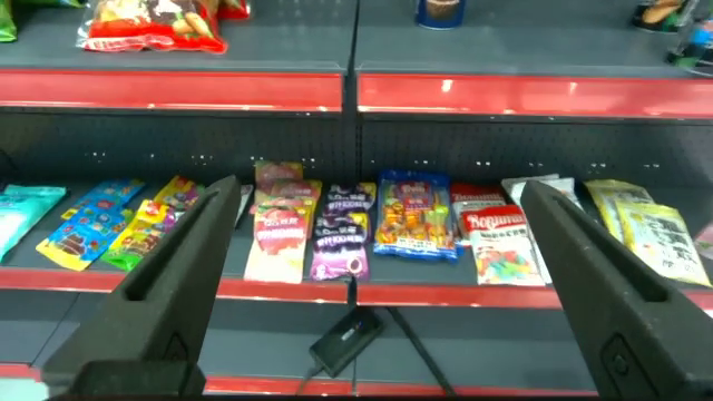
Operator: In this picture, how far from the camera is point <567, 100> (mm)? Use a full sentence.
Robot: By my estimate, point <567, 100> is 395 millimetres from the camera.
Operator: I need to know which is nearer the camera, point <372, 189> or point <388, 32>. Use a full sentence.
Robot: From the camera's viewpoint, the closer of point <372, 189> and point <388, 32> is point <388, 32>.
Operator: What's the depth of point <508, 48> in this frame (mm)? Use a full sentence.
Robot: The scene depth at point <508, 48> is 436 millimetres.
Operator: How far back from the lens is point <173, 127> (mm)? Use a full sentence.
Robot: The image puts point <173, 127> at a depth of 801 millimetres.
